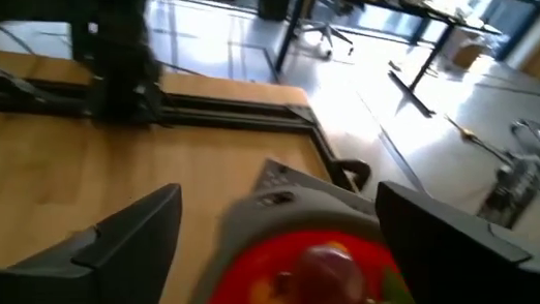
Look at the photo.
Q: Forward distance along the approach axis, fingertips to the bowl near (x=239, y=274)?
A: 6.6 centimeters.
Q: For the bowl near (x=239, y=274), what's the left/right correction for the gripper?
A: 2.0 centimeters to the left.
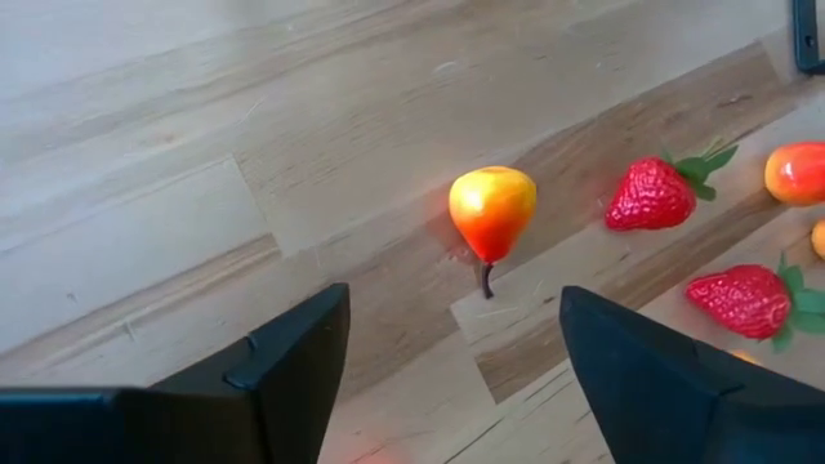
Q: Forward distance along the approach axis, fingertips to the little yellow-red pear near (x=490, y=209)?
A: 4.7 centimeters.
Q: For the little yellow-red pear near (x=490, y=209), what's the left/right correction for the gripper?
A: 1.7 centimeters to the right.
